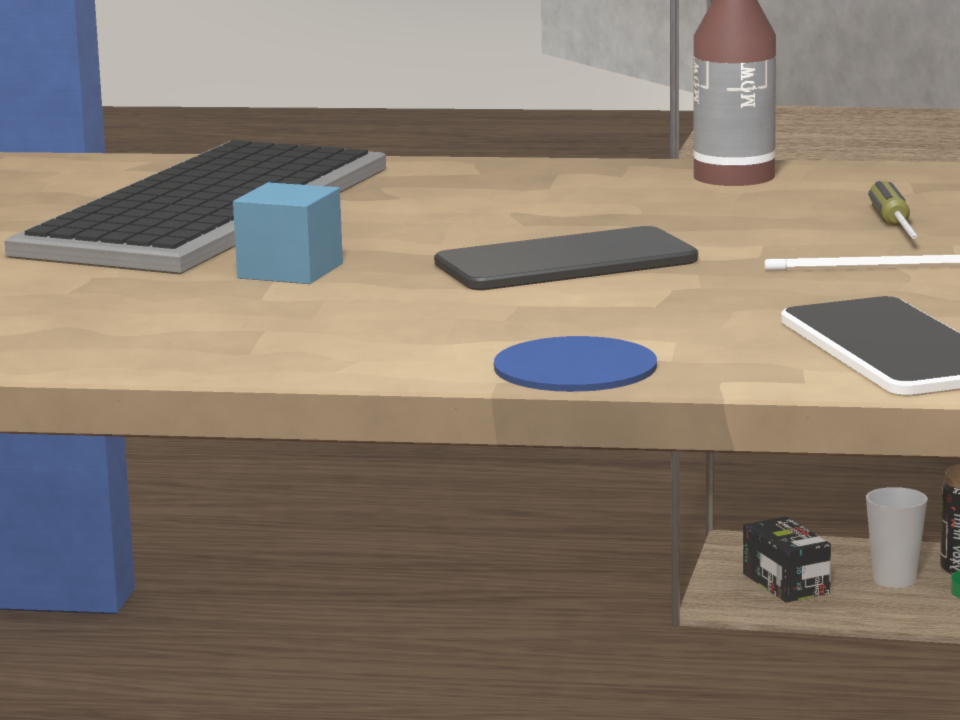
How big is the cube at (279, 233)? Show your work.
Real size ~ 6.8 cm
Edges: (235, 233), (341, 233)
Size in pixels = 341 - 235 = 106 px
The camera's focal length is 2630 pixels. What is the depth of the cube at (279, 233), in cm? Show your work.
Depth = focal length * real size / size in pixels = 2630 * 6.8 / 106 = 168.7 cm
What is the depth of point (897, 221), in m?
1.717
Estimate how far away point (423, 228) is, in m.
1.748
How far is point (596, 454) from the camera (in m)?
3.964
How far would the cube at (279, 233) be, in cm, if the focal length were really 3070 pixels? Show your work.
Depth = focal length * real size / size in pixels = 3070 * 6.8 / 106 = 196.9 cm
